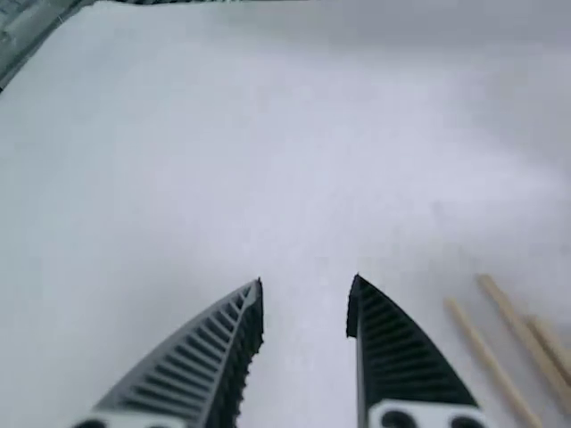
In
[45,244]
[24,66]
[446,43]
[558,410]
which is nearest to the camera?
[558,410]

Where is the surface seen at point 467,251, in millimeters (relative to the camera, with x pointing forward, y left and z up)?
(233, -104, -21)

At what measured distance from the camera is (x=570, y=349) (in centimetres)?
19.5

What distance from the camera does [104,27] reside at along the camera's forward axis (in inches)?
18.90

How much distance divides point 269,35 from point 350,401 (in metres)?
0.339

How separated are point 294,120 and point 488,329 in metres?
0.202

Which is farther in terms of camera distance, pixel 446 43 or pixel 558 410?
pixel 446 43

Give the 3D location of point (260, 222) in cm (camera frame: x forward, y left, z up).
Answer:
(27.3, 1.8, -0.5)

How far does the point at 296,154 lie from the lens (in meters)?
0.302

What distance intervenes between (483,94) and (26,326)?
1.169ft

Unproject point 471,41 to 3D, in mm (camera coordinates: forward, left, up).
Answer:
(336, -153, 144)

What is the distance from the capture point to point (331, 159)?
293 mm

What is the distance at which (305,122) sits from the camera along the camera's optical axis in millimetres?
319

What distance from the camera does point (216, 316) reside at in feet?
0.368

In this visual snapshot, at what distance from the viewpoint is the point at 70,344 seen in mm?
250

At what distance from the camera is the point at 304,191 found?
11.07 inches

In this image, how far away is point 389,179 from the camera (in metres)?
0.273

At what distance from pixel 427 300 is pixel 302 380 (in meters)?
0.080

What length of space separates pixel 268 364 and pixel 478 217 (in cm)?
15.1

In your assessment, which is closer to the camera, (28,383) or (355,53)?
(28,383)

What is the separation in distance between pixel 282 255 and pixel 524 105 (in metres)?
0.201

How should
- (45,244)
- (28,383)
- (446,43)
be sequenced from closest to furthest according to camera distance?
1. (28,383)
2. (45,244)
3. (446,43)
